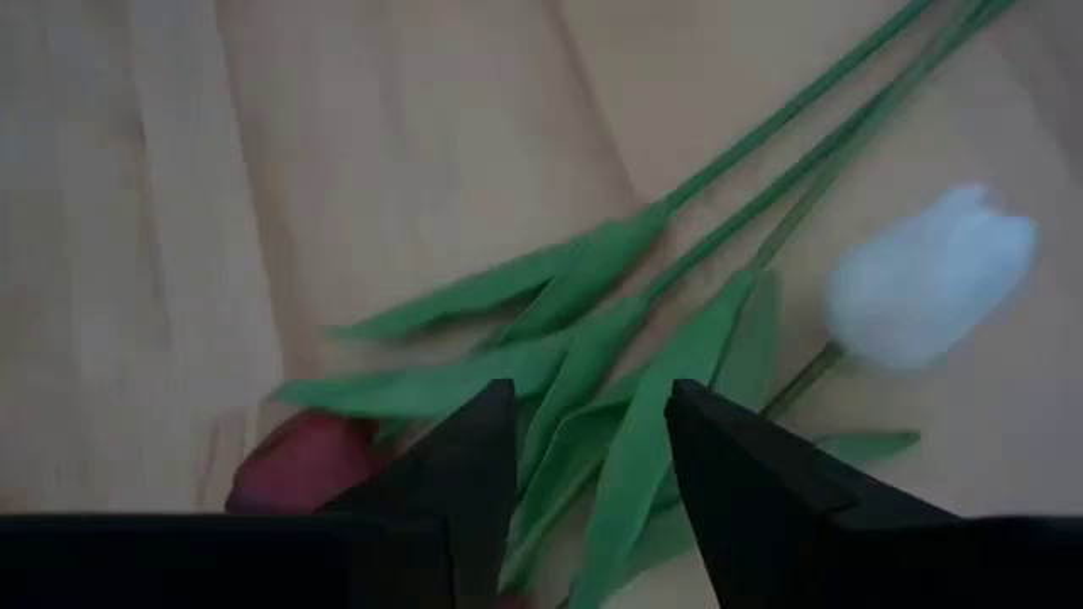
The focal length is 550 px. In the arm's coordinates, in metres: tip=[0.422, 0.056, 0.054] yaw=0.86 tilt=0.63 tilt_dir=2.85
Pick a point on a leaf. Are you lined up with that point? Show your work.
Leaf: pixel (858, 449)
Where the gripper would land if lowered straight down: (631, 406)
Error right in the image: about 0.059 m
Error up in the image: about -0.011 m
Image right, in the arm's axes = (cos(yaw), sin(yaw)) = (cos(0.86), sin(0.86)) = (0.652, 0.758)
Image up, in the arm's axes = (-sin(yaw), cos(yaw)) = (-0.758, 0.652)
Move = error right * image right + error up * image up = 0.059 * (0.652, 0.758) + (-0.011) * (-0.758, 0.652) = (0.047, 0.038) m
Target = tip + move = (0.422, 0.056) + (0.047, 0.038) = (0.469, 0.094) m
Length of the move = sqrt(0.047^2 + 0.038^2) = 0.060 m
Lined up (within 0.02 m)? 0.060 >= 0.02, so no
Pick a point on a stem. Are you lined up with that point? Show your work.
Stem: pixel (843, 65)
Where the gripper would land if lowered straight down: (631, 406)
Error right in the image: about 0.067 m
Error up in the image: about 0.104 m
Image right, in the arm's axes = (cos(yaw), sin(yaw)) = (cos(0.86), sin(0.86)) = (0.652, 0.758)
Image up, in the arm's axes = (-sin(yaw), cos(yaw)) = (-0.758, 0.652)
Move = error right * image right + error up * image up = 0.067 * (0.652, 0.758) + 0.104 * (-0.758, 0.652) = (-0.035, 0.119) m
Target = tip + move = (0.422, 0.056) + (-0.035, 0.119) = (0.387, 0.175) m
Length of the move = sqrt((-0.035)^2 + 0.119^2) = 0.124 m
Lined up (within 0.02 m)? 0.124 >= 0.02, so no
